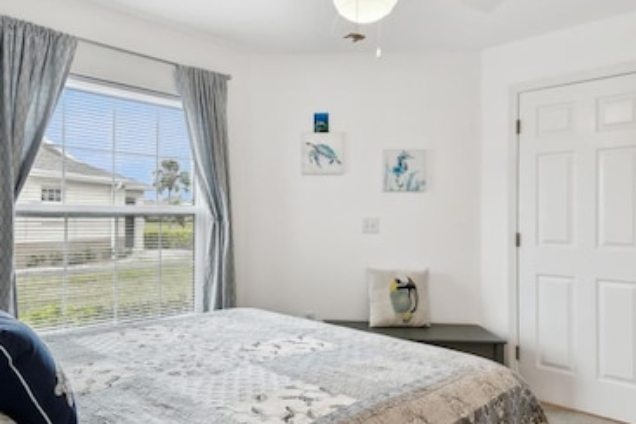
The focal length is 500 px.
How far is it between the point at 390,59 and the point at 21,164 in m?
2.74

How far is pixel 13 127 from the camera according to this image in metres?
2.38

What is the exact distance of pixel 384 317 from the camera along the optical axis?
3.69 m

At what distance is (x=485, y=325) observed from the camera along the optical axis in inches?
154

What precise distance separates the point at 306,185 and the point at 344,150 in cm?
40

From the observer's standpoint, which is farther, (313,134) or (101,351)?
(313,134)

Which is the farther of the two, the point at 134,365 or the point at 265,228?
the point at 265,228

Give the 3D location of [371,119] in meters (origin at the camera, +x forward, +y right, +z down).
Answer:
(3.95, 0.39, -0.72)

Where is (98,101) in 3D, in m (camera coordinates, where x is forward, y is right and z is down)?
(2.93, -1.37, -0.69)

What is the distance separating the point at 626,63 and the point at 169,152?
2.94 metres

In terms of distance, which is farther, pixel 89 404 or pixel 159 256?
pixel 159 256

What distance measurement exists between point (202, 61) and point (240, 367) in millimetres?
2422

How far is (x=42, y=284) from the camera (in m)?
2.65

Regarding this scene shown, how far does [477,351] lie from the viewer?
3.55m

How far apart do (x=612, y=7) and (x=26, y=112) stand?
11.2ft

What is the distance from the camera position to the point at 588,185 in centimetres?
350

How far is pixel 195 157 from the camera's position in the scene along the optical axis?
3374mm

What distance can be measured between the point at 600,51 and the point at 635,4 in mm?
321

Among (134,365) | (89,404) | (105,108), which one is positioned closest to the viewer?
(89,404)

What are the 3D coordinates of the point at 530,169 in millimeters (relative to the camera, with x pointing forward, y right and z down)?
(3713, 1454, -298)

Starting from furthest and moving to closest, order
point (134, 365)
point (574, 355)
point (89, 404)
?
point (574, 355), point (134, 365), point (89, 404)

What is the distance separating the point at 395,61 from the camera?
3945mm

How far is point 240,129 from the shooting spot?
3732 millimetres
